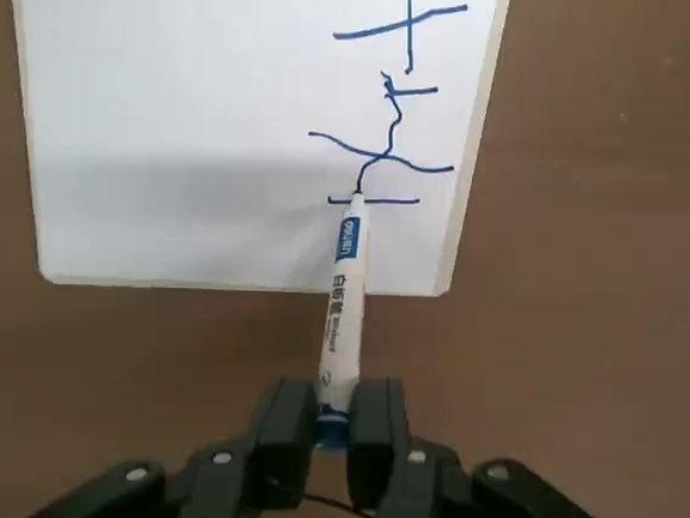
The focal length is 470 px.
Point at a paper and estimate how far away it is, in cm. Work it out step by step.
Location: (217, 110)
Edges: (28, 130), (480, 130)
Apparent size = 480 - 28 = 452 px
Real size ≈ 22.2 cm
Distance from the camera = focal length × real size / apparent size = 470 × 22.2 / 452 = 23.1 cm
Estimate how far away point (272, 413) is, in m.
0.120
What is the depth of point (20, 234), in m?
0.224
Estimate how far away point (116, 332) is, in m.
0.251
